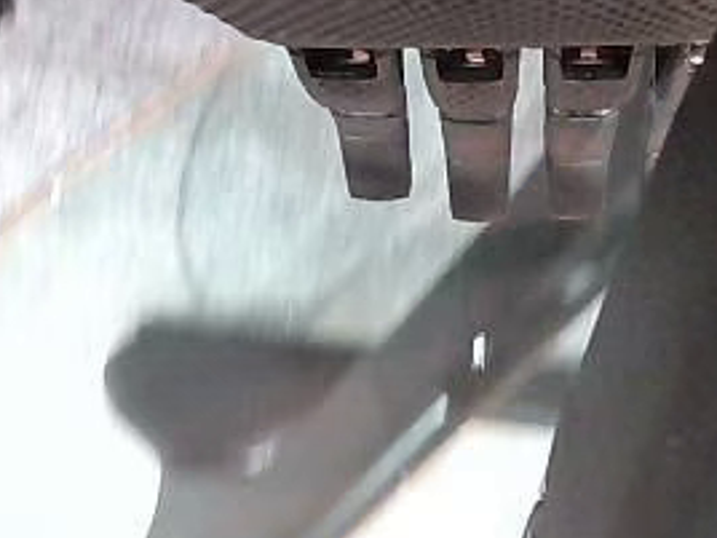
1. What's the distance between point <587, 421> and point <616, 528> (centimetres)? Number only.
1.3
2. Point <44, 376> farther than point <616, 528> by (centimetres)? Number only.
61.5
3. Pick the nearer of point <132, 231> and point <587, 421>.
point <587, 421>
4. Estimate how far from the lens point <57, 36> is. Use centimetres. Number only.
69.7
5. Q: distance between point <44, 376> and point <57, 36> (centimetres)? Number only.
26.4
